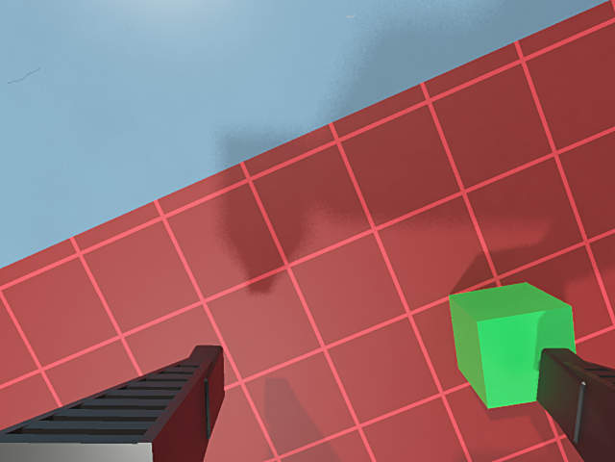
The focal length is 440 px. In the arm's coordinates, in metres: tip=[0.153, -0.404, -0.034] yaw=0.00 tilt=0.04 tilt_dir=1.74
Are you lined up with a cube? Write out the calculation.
Cube: pixel (507, 339)
Going straight down, the gripper lands at: (365, 326)
Offset right in the picture ≈ 0.039 m
Offset up in the picture ≈ 0.006 m, ignoring height (the point only appears below the landing spot because of the viewpoint)
Picture right, in the arm's axes = (cos(yaw), sin(yaw)) = (cos(0.00), sin(0.00)) = (1.000, 0.000)
Picture up, in the arm's axes = (-sin(yaw), cos(yaw)) = (0.000, 1.000)
Move = offset right * picture right + offset up * picture up = 0.039 * (1.000, 0.000) + 0.006 * (0.000, 1.000) = (0.039, 0.006) m
Goal = tip + move = (0.153, -0.404) + (0.039, 0.006) = (0.192, -0.398) m
Distance to move = sqrt(0.039^2 + 0.006^2) = 0.039 m
Lined up (within 0.02 m)? 0.039 >= 0.02, so no
